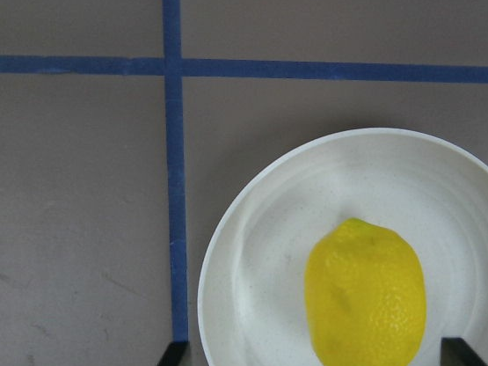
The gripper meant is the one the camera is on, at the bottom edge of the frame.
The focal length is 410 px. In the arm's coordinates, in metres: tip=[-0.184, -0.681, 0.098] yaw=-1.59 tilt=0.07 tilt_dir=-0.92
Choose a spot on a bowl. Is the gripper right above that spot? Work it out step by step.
Bowl: pixel (405, 181)
Spot straight below the gripper: (295, 285)
Error right in the picture: about 0.067 m
Error up in the picture: about 0.061 m
Picture right, in the arm's axes = (cos(yaw), sin(yaw)) = (cos(-1.59), sin(-1.59)) = (-0.019, -1.000)
Picture up, in the arm's axes = (-sin(yaw), cos(yaw)) = (1.000, -0.019)
Move = error right * picture right + error up * picture up = 0.067 * (-0.019, -1.000) + 0.061 * (1.000, -0.019) = (0.060, -0.068) m
New position = tip + move = (-0.184, -0.681) + (0.060, -0.068) = (-0.124, -0.749) m
Distance to move = sqrt(0.060^2 + (-0.068)^2) = 0.091 m
Lined up (within 0.02 m)? 0.091 >= 0.02, so no
